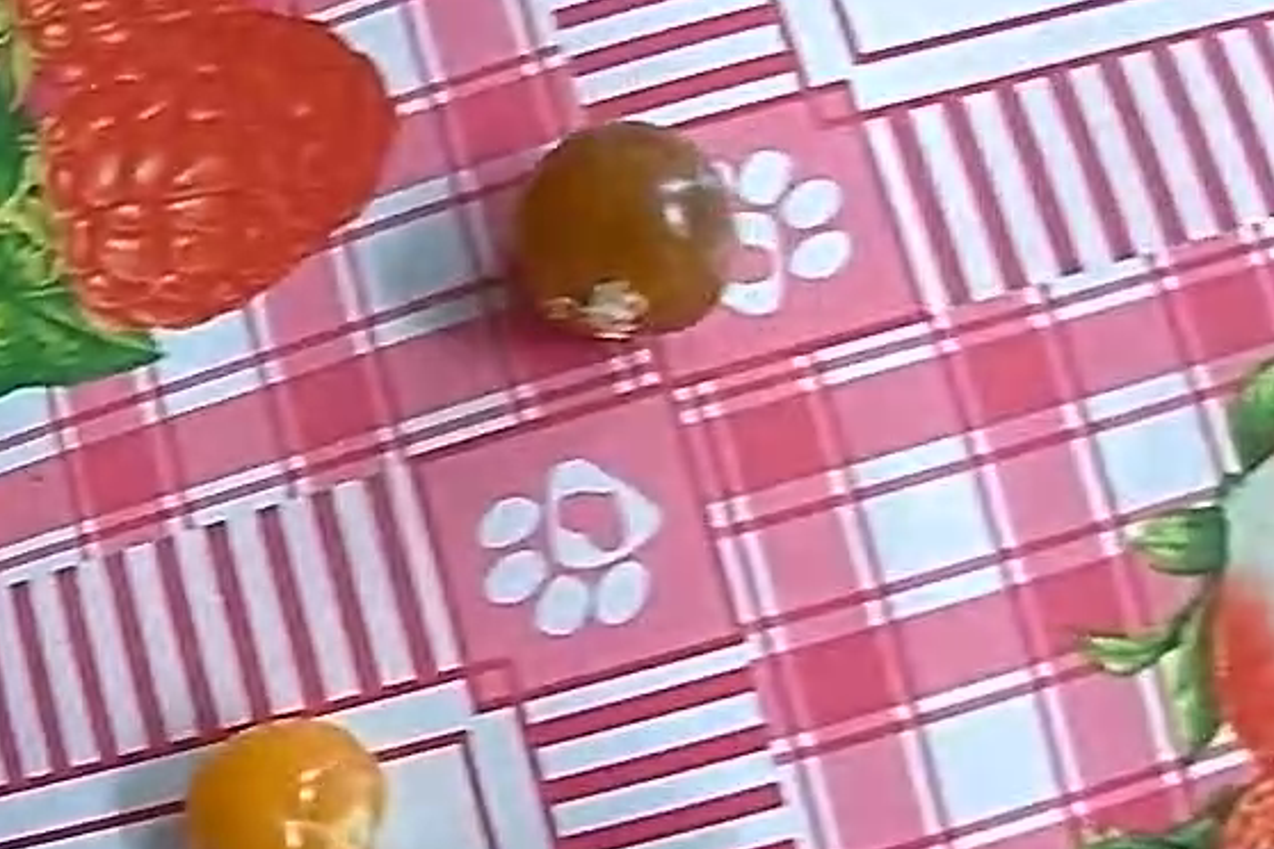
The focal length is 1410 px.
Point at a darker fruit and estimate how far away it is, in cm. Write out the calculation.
Position in the image: (624, 231)
Edge pixels: (515, 202), (736, 266)
Size in the image = √((736 - 515)² + (266 - 202)²) = 230 px
True size ≈ 2.3 cm
Distance from the camera = focal length · true size / size in the image = 1410 · 2.3 / 230 = 14.1 cm
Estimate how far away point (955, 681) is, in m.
0.146
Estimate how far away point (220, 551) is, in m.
0.159
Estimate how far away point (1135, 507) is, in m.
0.144
